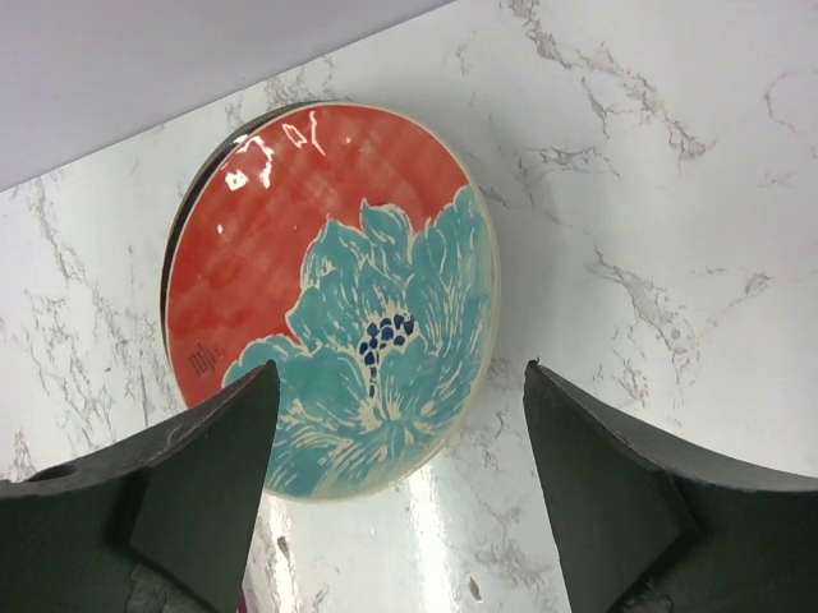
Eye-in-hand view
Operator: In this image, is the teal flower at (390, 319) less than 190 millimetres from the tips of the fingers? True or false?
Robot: True
